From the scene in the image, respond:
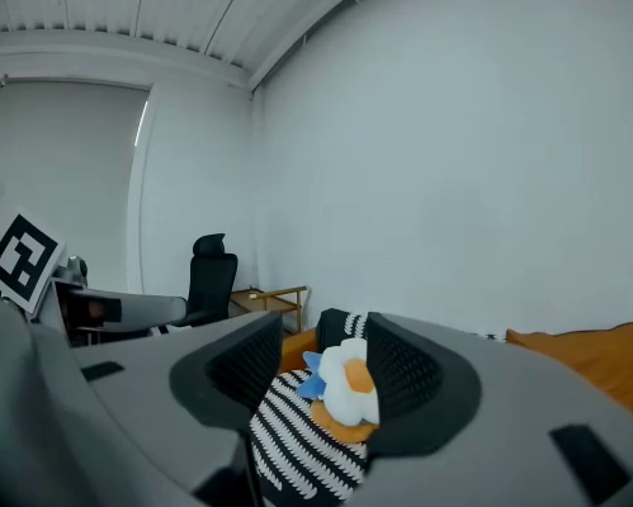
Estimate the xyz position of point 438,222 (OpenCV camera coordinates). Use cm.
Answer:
(47.2, -10.8, 66.9)

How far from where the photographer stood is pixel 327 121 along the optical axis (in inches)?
39.59

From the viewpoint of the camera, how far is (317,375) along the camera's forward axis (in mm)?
638

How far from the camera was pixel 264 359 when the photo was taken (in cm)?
9.7

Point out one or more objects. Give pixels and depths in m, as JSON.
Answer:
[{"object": "egg pillow", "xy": [346, 382], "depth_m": 0.542}]

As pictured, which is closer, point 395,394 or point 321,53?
point 395,394

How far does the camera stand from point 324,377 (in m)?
0.56

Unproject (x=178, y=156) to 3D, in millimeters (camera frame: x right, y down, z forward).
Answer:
(-1120, -738, 1225)

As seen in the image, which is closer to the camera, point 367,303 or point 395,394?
point 395,394

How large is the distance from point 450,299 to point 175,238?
1.71 meters

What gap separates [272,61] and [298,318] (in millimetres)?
2134

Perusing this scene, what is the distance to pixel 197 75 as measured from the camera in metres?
1.19

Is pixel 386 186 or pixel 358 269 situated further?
pixel 358 269

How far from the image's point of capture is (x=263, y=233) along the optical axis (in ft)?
5.23

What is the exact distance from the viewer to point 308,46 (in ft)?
3.39

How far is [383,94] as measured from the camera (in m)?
0.73

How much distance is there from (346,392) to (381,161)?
35.64 inches

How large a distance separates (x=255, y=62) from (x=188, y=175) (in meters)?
1.38
